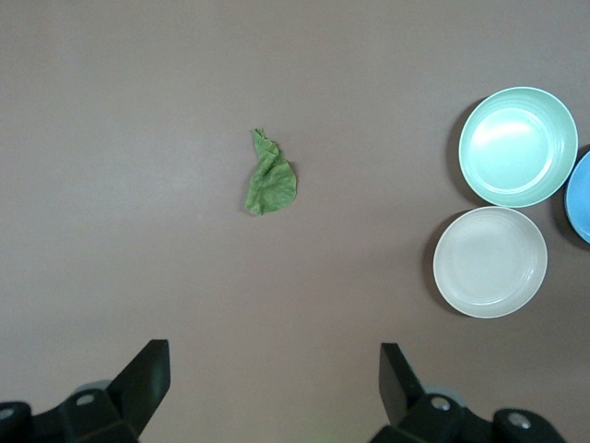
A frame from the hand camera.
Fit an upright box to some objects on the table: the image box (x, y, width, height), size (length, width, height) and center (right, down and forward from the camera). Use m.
1. green leaf: [245, 128, 52, 87]; [0.140, 0.081, 0.024]; [-0.037, -0.080, 0.613] m

